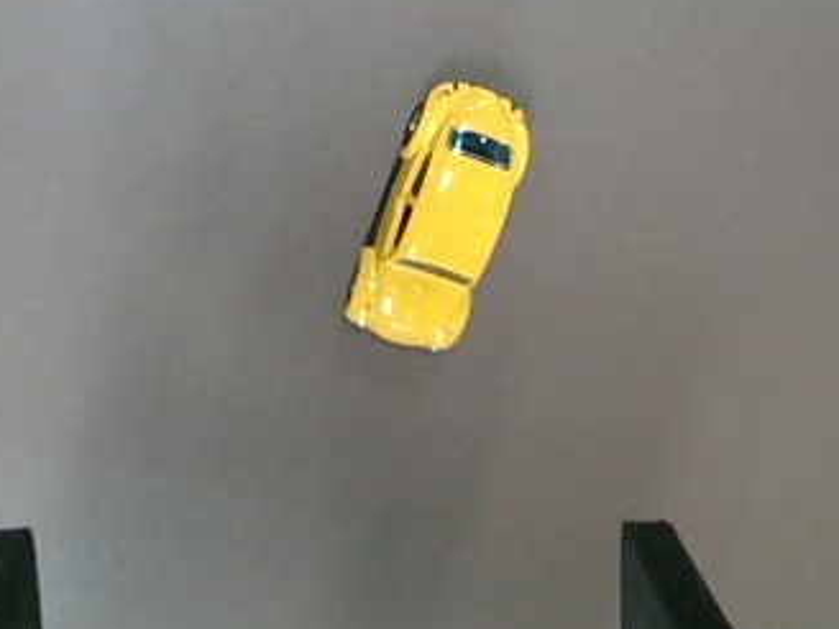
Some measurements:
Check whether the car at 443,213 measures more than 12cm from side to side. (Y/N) N.
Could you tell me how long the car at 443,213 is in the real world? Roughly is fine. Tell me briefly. Measured end to end, the car at 443,213 is approximately 11cm.
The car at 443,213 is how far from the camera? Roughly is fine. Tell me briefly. From where the picture was taken, the car at 443,213 is about 37cm away.
